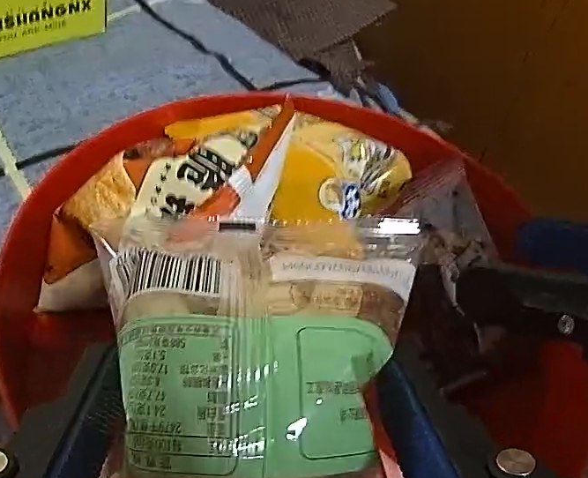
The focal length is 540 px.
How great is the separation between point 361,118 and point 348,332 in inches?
6.34

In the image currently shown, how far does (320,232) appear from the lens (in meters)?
0.129

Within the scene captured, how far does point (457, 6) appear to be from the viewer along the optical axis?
90.7cm

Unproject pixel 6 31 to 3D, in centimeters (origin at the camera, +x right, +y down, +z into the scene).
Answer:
(-19.7, -14.4, 31.7)

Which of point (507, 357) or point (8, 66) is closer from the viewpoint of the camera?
point (507, 357)

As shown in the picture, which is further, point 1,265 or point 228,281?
point 1,265

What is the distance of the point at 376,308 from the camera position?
11.6 cm

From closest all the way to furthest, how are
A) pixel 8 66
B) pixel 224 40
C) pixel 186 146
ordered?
pixel 186 146 → pixel 8 66 → pixel 224 40

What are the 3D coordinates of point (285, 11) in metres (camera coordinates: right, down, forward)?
(-0.007, -0.264, 0.593)

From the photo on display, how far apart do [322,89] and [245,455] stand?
0.293m

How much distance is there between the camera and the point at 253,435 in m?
0.102

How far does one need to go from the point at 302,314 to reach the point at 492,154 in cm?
97.7

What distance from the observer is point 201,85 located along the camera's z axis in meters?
0.339

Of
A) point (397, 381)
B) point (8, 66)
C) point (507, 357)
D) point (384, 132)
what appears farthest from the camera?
point (8, 66)

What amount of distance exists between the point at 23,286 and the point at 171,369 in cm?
8.9

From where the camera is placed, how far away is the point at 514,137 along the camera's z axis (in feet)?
3.090

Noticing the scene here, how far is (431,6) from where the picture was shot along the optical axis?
941 mm

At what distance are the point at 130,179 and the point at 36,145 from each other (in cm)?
14.2

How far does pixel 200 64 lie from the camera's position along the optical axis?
35.4 centimetres

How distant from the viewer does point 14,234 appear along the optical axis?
162 millimetres

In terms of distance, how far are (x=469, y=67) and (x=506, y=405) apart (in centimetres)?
88.1

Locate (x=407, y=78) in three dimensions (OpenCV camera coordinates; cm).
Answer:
(23.6, -32.5, 105.8)

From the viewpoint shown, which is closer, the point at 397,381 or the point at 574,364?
the point at 397,381
